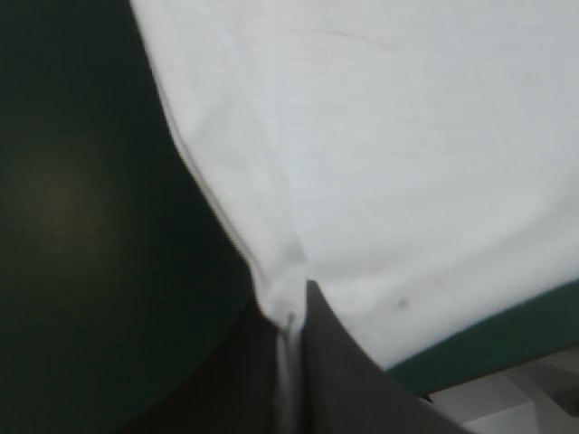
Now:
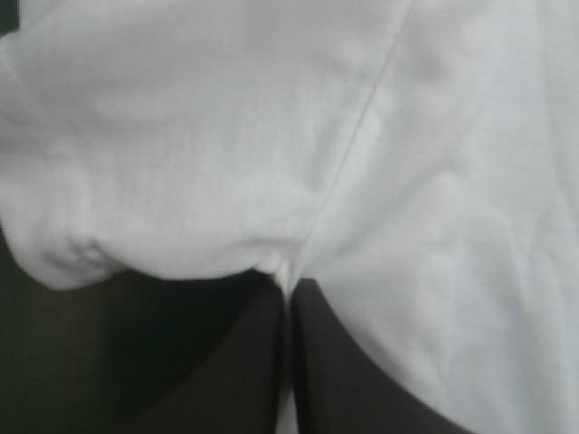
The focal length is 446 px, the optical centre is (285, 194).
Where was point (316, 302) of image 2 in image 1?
on the gripper
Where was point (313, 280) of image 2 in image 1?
moved
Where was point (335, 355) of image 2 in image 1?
on the gripper
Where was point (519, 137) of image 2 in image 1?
out of view
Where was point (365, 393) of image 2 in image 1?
on the gripper
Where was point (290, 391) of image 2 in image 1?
on the gripper
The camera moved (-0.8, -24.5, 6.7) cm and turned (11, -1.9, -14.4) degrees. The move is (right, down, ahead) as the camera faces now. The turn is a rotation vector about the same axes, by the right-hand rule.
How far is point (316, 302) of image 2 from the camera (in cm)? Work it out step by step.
Same point in image 1: it moves with the camera, so can't triangulate
Depth ≈ 10.1 cm
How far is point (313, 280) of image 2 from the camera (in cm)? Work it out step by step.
Same point in image 1: it moved, so can't triangulate
Depth ≈ 11.5 cm
